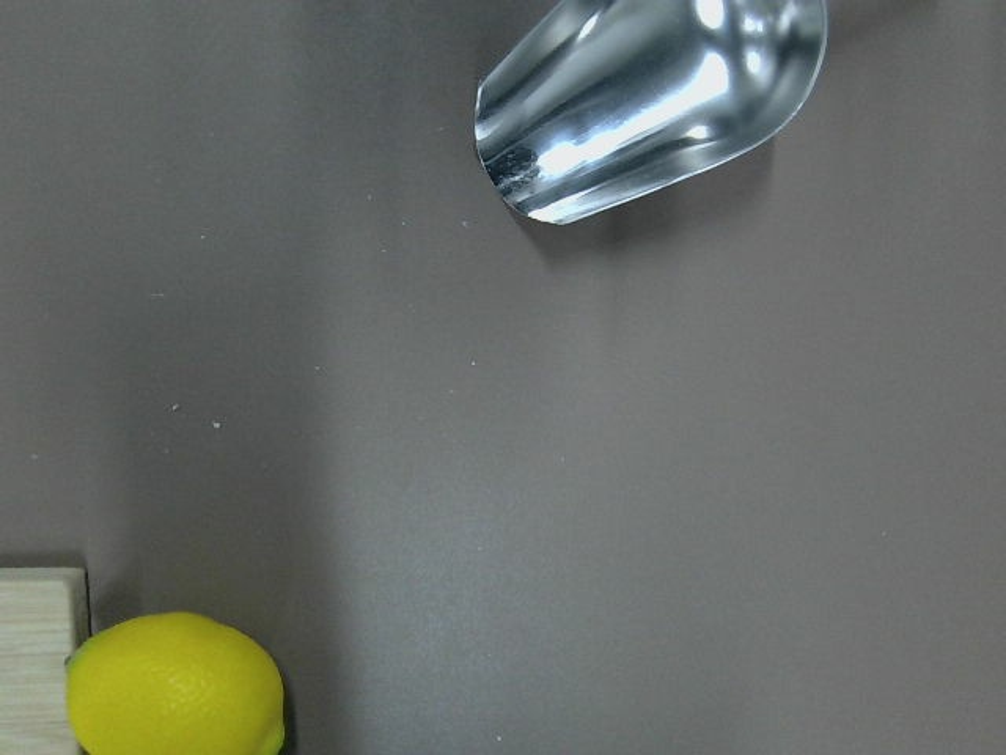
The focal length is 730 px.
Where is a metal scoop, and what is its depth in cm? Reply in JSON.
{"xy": [623, 98], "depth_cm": 30.0}
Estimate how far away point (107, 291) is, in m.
0.32
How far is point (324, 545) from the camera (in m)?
0.33
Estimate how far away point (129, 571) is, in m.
0.33
